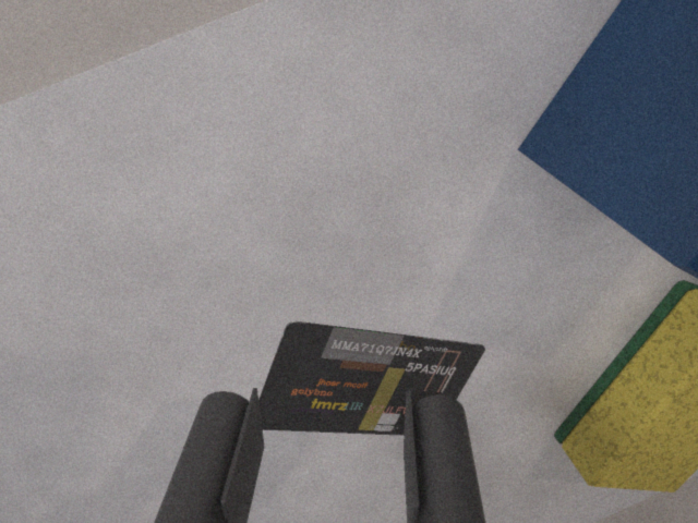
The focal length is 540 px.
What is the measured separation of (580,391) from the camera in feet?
0.844

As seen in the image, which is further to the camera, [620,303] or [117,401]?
[620,303]

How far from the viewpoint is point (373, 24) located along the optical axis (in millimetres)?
144

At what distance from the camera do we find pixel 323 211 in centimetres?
17.0

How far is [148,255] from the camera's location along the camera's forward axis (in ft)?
0.538

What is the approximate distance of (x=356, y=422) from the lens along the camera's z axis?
8.93 inches

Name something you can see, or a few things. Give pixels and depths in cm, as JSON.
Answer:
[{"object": "card", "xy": [358, 378], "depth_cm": 21.3}, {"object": "sponge", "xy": [678, 390], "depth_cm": 22.1}]

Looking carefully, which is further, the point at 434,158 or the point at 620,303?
the point at 620,303

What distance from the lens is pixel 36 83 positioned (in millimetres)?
134

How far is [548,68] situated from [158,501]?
0.714 ft

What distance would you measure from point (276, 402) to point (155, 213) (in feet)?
0.295

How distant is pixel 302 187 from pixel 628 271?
0.143 metres

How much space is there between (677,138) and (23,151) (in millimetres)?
161

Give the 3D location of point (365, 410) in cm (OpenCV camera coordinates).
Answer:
(0.7, 6.2, 22.4)

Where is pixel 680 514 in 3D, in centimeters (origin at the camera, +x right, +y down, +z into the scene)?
(22.7, 17.4, 36.6)

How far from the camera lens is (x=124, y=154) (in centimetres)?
14.6

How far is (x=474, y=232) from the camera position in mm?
190

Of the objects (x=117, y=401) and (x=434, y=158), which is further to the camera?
(x=117, y=401)
